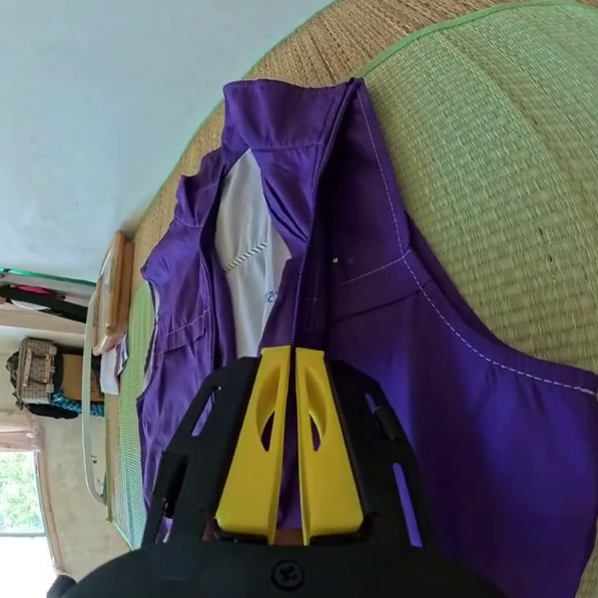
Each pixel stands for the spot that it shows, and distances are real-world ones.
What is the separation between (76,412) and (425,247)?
2953mm

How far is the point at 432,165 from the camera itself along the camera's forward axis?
0.569ft

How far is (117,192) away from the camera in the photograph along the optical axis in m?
0.669

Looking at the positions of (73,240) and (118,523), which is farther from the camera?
(73,240)

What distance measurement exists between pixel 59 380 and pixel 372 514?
2.601m

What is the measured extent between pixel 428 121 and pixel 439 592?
0.251 m

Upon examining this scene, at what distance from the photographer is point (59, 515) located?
1594 mm

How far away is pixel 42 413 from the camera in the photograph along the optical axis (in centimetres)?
176.7

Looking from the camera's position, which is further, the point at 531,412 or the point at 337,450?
the point at 531,412

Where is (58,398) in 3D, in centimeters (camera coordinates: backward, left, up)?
(-164.8, 194.4, -69.2)

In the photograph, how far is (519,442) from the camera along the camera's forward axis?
99 millimetres

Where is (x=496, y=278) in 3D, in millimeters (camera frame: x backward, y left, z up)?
(-133, -107, 15)

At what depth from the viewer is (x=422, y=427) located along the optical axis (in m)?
0.138

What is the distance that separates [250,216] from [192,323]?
158 mm

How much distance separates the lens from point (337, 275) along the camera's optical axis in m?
0.209

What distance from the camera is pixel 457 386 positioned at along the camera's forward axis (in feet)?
0.431

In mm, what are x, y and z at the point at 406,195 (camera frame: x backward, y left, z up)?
(-186, -74, 74)

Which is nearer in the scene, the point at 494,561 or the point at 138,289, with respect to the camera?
the point at 494,561

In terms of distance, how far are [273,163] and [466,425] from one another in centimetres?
24.4

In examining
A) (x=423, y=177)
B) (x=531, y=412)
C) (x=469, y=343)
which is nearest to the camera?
(x=531, y=412)

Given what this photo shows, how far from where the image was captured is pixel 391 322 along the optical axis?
17.1 cm

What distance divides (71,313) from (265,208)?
4.039ft

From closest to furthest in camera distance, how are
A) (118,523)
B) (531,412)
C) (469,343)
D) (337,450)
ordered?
(337,450)
(531,412)
(469,343)
(118,523)
